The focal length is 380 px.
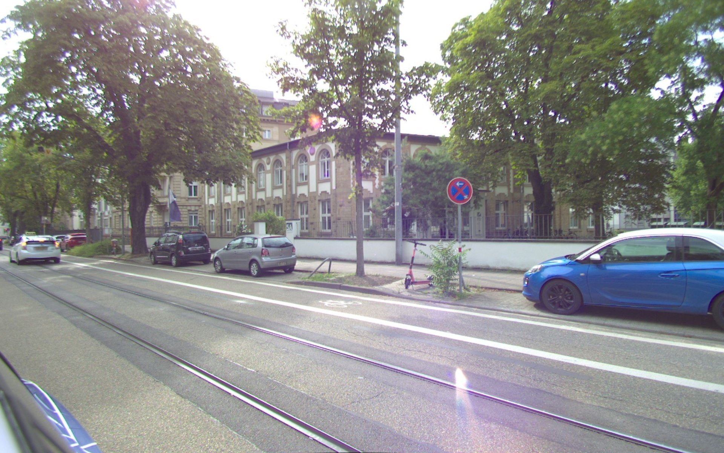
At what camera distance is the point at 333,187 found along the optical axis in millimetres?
26011

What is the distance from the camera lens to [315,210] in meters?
27.2

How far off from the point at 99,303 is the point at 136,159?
1796 centimetres

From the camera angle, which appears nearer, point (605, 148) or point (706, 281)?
point (706, 281)

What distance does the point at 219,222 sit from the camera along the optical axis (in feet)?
119

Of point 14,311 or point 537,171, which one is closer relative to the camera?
point 14,311

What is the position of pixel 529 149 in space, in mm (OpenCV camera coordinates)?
(8633, -3667, 18779)

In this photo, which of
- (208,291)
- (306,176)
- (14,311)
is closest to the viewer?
(14,311)

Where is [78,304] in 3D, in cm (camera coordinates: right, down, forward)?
(-599, 165, 811)

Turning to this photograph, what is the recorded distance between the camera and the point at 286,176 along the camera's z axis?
29481mm

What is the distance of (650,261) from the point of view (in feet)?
19.3

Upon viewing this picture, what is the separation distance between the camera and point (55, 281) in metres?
12.3

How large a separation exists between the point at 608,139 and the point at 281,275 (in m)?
13.6

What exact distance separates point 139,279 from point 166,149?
10113 mm

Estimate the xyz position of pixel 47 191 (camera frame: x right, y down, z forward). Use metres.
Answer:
(-36.23, -3.83, 44.18)

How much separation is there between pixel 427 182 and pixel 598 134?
310 inches

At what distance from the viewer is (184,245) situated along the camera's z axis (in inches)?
680

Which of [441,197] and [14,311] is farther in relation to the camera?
[441,197]

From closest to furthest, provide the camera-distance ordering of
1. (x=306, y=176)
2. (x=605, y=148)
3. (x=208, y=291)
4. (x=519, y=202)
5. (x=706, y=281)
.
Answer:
(x=706, y=281), (x=208, y=291), (x=605, y=148), (x=306, y=176), (x=519, y=202)

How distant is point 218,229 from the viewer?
120ft

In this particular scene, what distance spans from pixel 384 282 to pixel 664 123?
12.6m

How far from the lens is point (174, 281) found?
1197cm

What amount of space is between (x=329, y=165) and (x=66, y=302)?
2004 cm
